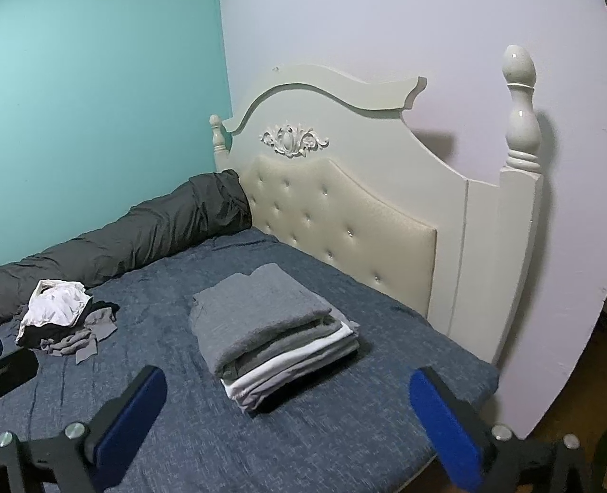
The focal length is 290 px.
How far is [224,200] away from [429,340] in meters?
0.969

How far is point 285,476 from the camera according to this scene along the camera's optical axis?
0.322 m

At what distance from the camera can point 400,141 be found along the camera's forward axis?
551mm

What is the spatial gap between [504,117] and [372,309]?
0.518 meters

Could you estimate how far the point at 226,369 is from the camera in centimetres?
40.8

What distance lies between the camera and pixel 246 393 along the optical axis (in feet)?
1.372

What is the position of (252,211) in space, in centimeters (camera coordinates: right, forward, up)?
(-22.1, 125.1, 15.6)

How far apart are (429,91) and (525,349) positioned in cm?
61.1

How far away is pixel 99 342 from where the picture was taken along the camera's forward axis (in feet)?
2.217

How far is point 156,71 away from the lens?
1159 mm

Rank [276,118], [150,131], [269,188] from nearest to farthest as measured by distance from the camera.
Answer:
1. [276,118]
2. [269,188]
3. [150,131]

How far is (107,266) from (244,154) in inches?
29.46

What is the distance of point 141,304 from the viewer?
0.847m

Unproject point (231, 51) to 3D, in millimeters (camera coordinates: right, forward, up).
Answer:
(-345, 1227, 1022)

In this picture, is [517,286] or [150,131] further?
[150,131]

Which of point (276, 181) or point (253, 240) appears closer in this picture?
point (276, 181)

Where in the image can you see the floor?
(572, 400)

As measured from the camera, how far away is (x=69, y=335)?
2.154 feet
